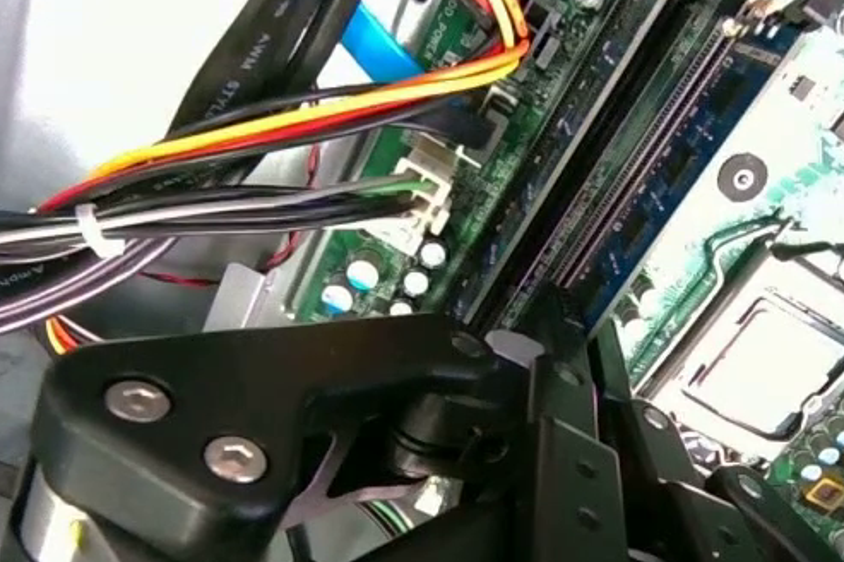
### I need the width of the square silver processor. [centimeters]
5.4

